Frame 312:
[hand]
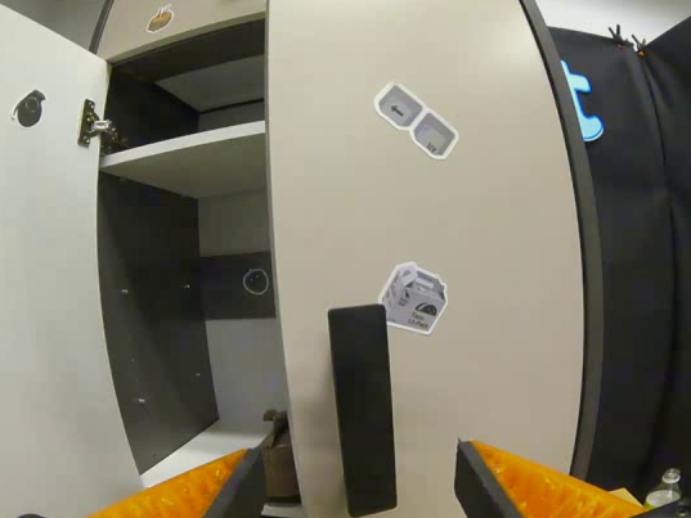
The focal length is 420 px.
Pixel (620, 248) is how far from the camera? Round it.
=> 88 cm.
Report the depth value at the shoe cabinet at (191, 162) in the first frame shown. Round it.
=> 44 cm.
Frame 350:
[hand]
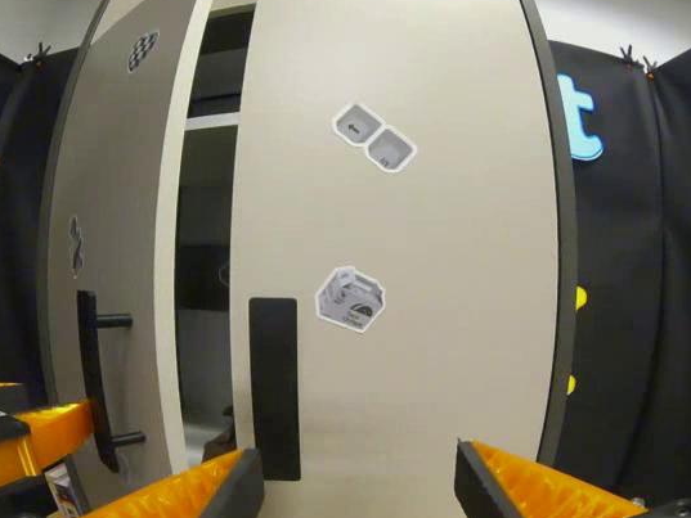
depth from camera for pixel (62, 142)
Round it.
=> 34 cm.
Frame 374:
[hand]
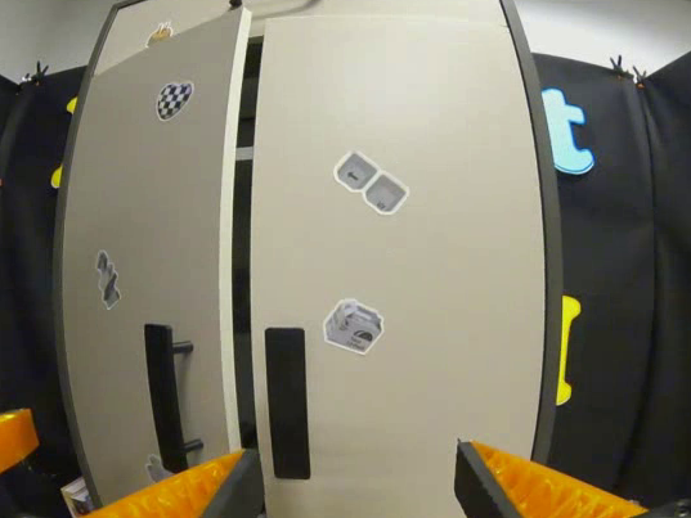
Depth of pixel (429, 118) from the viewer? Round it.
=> 34 cm.
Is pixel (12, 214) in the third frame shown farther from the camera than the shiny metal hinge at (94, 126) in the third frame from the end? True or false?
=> True.
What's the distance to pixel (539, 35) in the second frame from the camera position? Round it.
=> 31 cm.
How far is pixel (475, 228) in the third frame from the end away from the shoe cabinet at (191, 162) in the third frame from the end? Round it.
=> 33 cm.
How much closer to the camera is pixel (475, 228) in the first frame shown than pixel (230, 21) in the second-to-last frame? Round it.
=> 9 cm.
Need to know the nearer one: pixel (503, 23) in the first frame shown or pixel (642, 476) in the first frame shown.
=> Pixel (503, 23) in the first frame shown.
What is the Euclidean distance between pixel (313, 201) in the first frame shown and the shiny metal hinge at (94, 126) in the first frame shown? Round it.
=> 30 cm.
